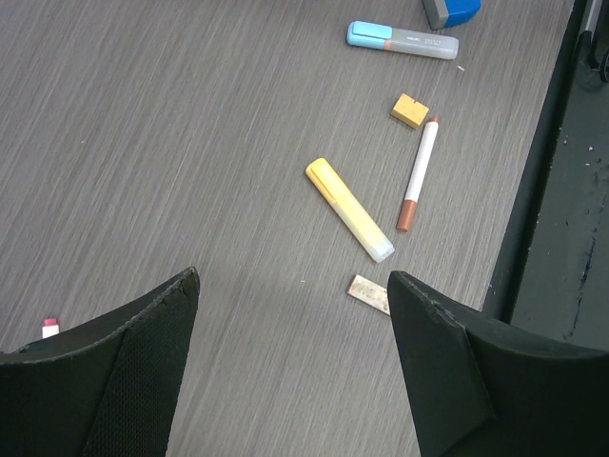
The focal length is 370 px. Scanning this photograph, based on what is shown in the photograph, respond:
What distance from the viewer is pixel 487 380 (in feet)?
0.24

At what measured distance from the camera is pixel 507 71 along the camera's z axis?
40.4 cm

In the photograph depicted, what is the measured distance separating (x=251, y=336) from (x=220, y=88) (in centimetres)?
25.6

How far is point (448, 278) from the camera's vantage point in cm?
36.9

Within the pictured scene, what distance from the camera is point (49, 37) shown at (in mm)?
395

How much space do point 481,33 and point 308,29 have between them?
0.628 ft

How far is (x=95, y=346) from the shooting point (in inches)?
2.94

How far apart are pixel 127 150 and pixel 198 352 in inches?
8.43

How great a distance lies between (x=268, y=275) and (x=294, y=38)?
25.6 centimetres

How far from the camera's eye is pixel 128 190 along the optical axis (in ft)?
1.22

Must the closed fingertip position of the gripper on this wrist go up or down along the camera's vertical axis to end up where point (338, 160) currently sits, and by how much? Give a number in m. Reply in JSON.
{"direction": "up", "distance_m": 0.090}

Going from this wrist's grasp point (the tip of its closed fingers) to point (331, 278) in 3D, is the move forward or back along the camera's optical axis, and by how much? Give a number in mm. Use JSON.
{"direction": "forward", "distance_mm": 216}

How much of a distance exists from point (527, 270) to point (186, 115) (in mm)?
381

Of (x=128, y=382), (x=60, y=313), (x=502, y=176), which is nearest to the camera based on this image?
(x=128, y=382)

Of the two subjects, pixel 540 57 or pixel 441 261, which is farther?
pixel 540 57

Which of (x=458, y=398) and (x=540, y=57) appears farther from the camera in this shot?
(x=540, y=57)

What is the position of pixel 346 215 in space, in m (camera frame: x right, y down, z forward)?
(0.040, -0.014, 0.363)

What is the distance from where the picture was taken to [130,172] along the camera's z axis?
376 mm

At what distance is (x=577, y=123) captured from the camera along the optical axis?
1.302 ft

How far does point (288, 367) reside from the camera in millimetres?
352

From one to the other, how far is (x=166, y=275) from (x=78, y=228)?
0.327ft

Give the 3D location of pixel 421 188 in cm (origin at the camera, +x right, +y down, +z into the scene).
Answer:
(11.8, -4.3, 38.2)

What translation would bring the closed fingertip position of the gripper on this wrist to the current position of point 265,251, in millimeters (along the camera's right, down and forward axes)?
(-35, 3, 219)

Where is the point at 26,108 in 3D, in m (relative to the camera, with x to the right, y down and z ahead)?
(-0.289, -0.127, 0.383)

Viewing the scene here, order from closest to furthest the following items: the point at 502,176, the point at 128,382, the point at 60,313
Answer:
the point at 128,382 < the point at 60,313 < the point at 502,176

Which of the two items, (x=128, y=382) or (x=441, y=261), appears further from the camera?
(x=441, y=261)

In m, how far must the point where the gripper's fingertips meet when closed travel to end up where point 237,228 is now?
0.23
